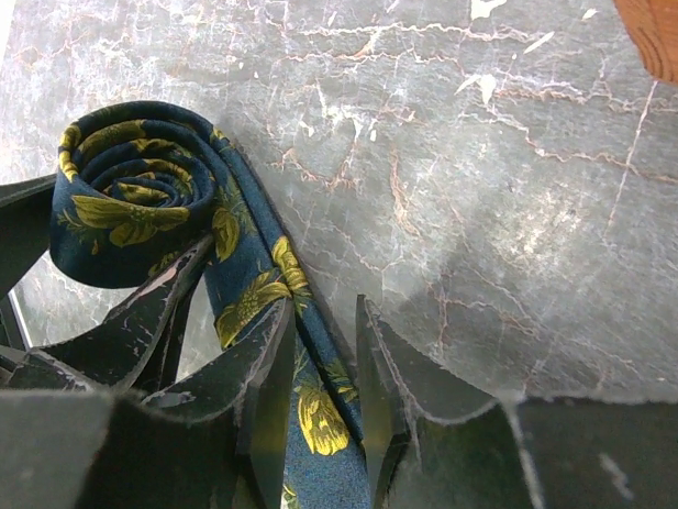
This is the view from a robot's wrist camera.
From the camera, how far is the spot at pixel [306, 373]?
A) 16.9 centimetres B) 9.2 centimetres
=> A)
How far does the camera sit from the spot at pixel [132, 188]?
A) 39.5 centimetres B) 19.4 centimetres C) 9.6 centimetres
=> B)
camera distance: the spot at pixel [336, 153] less than the spot at pixel [608, 136]?
A) No B) Yes
=> A)
Who's closer to the camera, the spot at pixel [476, 334] or the spot at pixel [166, 176]?
A) the spot at pixel [166, 176] B) the spot at pixel [476, 334]
=> B)
From where this photo was taken, how far away is the spot at pixel [404, 251]?
A) 15.8 centimetres B) 25.9 centimetres
=> A)
